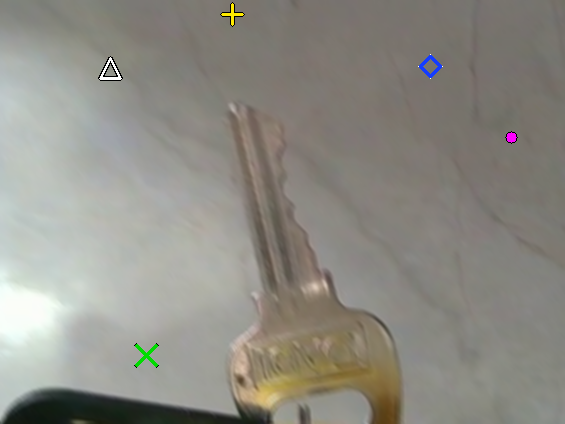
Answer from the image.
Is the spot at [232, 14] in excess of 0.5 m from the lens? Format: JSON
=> {"estimate": false}
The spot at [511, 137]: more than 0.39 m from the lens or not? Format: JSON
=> {"estimate": false}
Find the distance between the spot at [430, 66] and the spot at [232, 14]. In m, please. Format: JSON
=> {"estimate_m": 0.060}
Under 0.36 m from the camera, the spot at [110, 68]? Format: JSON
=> {"estimate": true}
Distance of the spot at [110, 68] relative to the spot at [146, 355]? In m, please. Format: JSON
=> {"estimate_m": 0.085}
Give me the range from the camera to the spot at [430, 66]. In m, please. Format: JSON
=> {"estimate_m": 0.184}
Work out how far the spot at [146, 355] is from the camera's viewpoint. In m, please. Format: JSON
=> {"estimate_m": 0.180}
